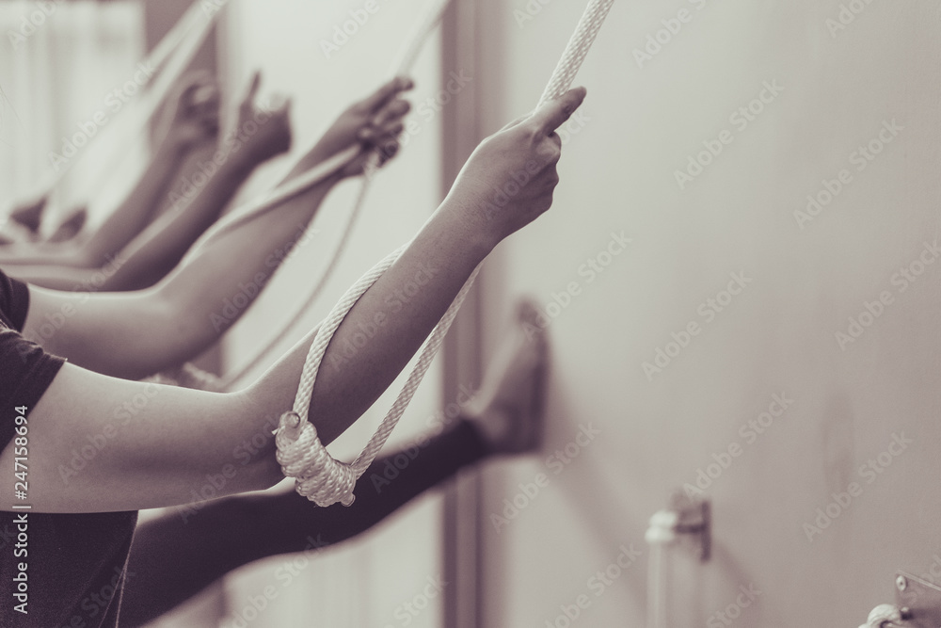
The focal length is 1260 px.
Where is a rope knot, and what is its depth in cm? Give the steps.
Position in the image: (312, 463)
Endpoints: (279, 422), (346, 505)
Apparent size = √((346 - 279)² + (505 - 422)²) = 107 px
Physical size ≈ 9.0 cm
Depth = focal length × physical size / apparent size = 1260 × 9.0 / 107 = 106.0 cm
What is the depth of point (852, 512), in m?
1.23
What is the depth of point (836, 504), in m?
1.25
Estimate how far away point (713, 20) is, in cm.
138.6
